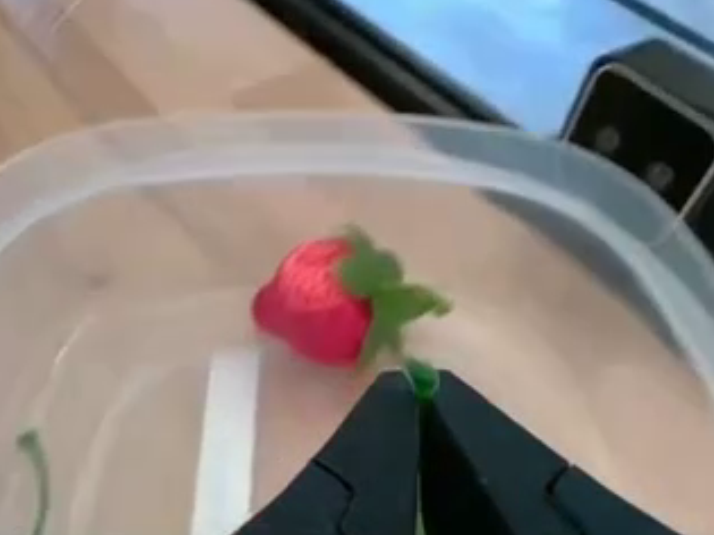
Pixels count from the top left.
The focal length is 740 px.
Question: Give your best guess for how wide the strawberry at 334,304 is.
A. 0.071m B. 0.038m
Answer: B

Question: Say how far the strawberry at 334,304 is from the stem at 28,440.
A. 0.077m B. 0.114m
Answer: A

